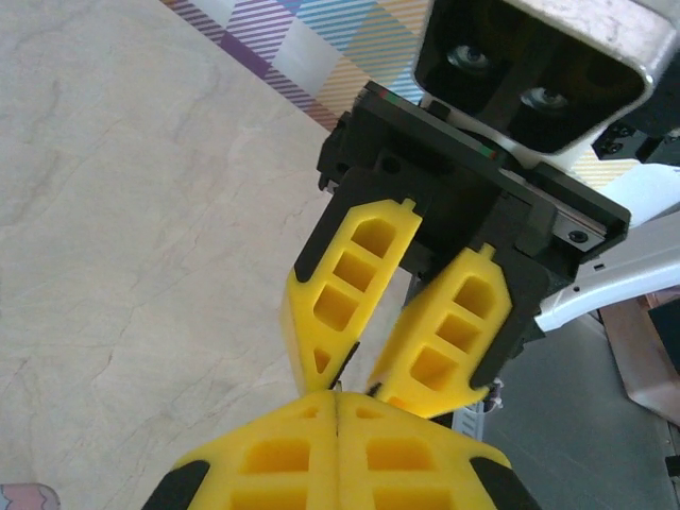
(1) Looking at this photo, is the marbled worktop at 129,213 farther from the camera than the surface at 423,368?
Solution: Yes
